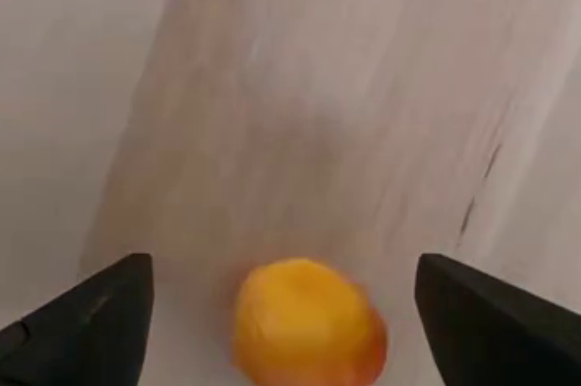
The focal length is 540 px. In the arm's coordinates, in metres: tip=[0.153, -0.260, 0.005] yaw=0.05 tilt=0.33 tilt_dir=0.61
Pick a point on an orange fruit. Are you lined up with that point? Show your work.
Orange fruit: at (309, 333)
Going straight down, the gripper lands at: (289, 282)
Error right in the image ≈ -0.001 m
Error up in the image ≈ -0.006 m
Image right, in the arm's axes = (cos(yaw), sin(yaw)) = (cos(0.05), sin(0.05)) = (0.999, 0.050)
Image up, in the arm's axes = (-sin(yaw), cos(yaw)) = (-0.050, 0.999)
Move = error right · image right + error up · image up = -0.001 · (0.999, 0.050) + (-0.006) · (-0.050, 0.999) = (-0.001, -0.006) m
New position = tip + move = (0.153, -0.260) + (-0.001, -0.006) = (0.152, -0.266) m
Length of the move = √((-0.001)² + (-0.006)²) = 0.006 m
Lined up (within 0.02 m)? 0.006 < 0.02, so yes
